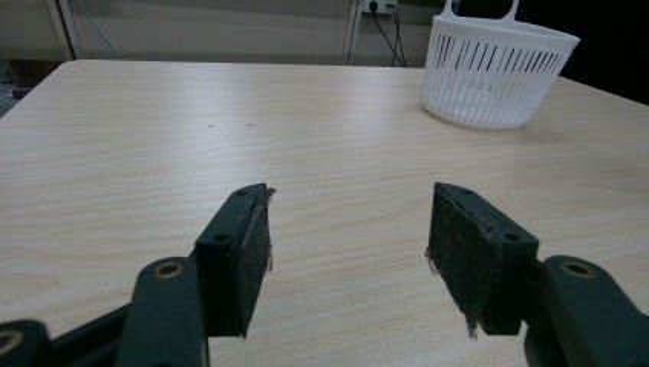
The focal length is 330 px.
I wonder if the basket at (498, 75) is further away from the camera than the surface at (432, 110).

no

